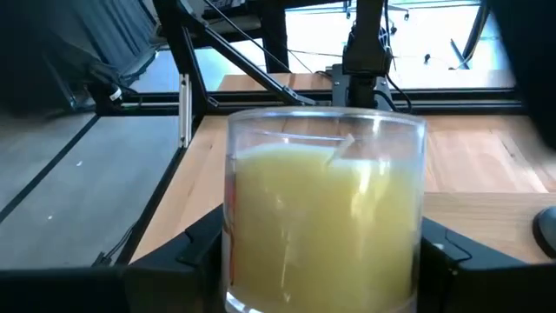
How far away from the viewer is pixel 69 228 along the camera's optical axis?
149.3 centimetres

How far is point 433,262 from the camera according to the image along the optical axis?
6.5 centimetres

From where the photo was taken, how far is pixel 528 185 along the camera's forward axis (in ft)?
1.454

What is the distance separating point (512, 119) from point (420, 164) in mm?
651

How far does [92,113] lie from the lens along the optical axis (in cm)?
231.6

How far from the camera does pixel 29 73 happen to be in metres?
2.166

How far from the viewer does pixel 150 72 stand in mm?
2751

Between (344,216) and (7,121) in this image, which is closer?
(344,216)

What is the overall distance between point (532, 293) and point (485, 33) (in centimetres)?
298.1

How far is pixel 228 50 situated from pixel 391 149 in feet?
1.788

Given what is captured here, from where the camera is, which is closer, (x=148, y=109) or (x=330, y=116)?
(x=330, y=116)

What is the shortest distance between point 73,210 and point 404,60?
265.5 centimetres

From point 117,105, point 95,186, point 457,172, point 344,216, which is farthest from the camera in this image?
point 95,186

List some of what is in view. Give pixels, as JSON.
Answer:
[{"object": "clear glass jar candle", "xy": [326, 213]}]

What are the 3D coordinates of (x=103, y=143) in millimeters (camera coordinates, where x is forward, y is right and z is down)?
(2007, -1293, -98)

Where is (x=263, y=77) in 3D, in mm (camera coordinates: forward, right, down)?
(578, -41, -162)

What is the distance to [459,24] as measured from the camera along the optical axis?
2.810 metres

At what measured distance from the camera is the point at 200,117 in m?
0.649
